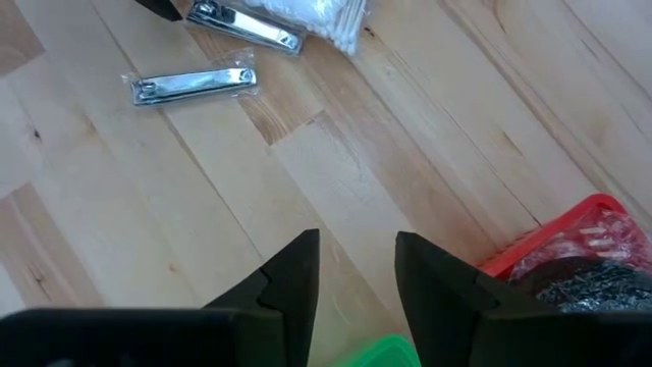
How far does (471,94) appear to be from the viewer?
0.732 feet

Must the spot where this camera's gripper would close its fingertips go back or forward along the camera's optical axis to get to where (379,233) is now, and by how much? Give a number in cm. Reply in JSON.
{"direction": "forward", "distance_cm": 9.9}

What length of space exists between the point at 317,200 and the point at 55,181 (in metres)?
0.170

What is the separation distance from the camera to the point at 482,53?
0.748ft

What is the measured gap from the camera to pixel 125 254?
205 mm

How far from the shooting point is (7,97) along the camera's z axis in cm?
22.1

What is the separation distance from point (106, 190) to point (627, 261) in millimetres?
287

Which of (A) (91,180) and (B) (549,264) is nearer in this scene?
(B) (549,264)

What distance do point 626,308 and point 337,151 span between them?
0.162m

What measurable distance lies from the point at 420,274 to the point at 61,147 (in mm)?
244

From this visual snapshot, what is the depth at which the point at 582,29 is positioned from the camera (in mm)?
231

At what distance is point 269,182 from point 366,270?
3.24 inches

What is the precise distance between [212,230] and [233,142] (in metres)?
0.059

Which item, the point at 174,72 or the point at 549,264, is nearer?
the point at 549,264

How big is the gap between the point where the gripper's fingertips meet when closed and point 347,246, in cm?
10.0

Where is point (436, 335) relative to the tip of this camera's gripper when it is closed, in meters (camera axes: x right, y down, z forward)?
(0.014, 0.016, -0.034)

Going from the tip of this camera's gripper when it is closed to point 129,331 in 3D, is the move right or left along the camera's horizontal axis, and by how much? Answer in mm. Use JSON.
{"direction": "left", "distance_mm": 32}

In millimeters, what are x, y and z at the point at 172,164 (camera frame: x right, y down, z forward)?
(-101, -13, 214)

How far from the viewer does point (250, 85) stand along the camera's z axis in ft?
0.729

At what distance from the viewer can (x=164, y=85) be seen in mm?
217

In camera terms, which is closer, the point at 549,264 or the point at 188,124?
the point at 549,264

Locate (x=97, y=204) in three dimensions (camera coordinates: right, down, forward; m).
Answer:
(-0.148, 0.012, 0.210)

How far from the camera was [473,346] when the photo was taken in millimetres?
60

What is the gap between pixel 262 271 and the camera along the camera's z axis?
0.242 feet

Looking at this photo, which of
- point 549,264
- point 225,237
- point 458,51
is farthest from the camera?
point 458,51

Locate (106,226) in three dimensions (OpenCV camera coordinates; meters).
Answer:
(-0.140, 0.027, 0.208)

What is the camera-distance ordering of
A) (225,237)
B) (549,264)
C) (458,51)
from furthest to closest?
1. (458,51)
2. (225,237)
3. (549,264)
